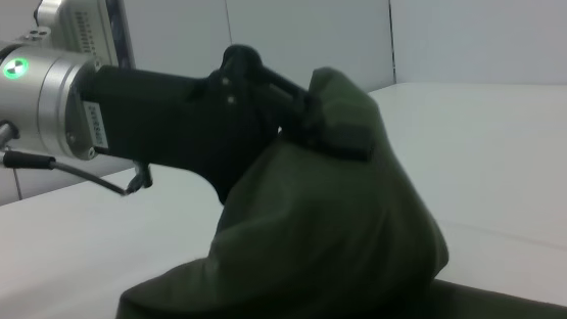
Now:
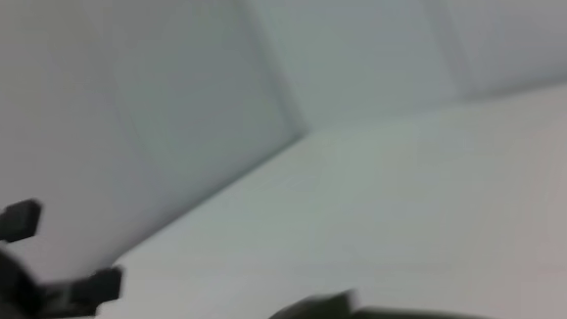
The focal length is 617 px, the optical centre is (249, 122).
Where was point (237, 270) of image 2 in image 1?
hidden
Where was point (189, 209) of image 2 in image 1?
hidden
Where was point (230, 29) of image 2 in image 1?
out of view
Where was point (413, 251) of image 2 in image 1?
[536, 213]
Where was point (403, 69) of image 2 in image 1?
[546, 28]
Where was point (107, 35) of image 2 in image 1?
out of view
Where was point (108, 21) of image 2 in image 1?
out of view
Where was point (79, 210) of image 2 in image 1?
hidden
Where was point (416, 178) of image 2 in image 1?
[541, 143]
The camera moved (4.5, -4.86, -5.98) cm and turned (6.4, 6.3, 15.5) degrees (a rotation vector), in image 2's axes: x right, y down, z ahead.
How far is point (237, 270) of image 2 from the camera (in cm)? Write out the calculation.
Match in image 1: hidden, so can't triangulate
Estimated depth: about 75.7 cm
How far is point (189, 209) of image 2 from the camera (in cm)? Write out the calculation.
Match in image 1: hidden, so can't triangulate
Estimated depth: about 115.7 cm
